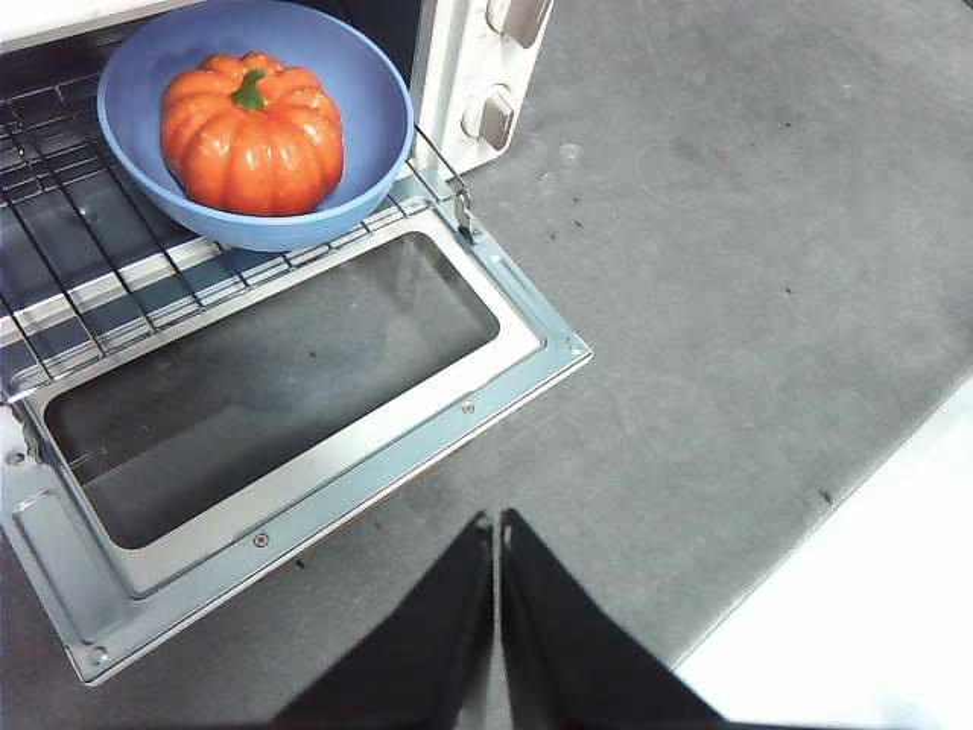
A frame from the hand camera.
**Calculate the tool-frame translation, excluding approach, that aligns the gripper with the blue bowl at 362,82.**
2.8in left, 3.3in up

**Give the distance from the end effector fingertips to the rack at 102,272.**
13.6in

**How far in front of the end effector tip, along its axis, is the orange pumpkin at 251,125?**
8.4in

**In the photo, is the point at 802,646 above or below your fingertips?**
below

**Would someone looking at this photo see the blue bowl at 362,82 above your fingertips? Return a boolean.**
true

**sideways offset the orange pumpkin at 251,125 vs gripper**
4.2in left

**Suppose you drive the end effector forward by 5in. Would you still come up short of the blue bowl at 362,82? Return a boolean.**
true

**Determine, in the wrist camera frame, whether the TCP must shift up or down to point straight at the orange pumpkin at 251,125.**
up

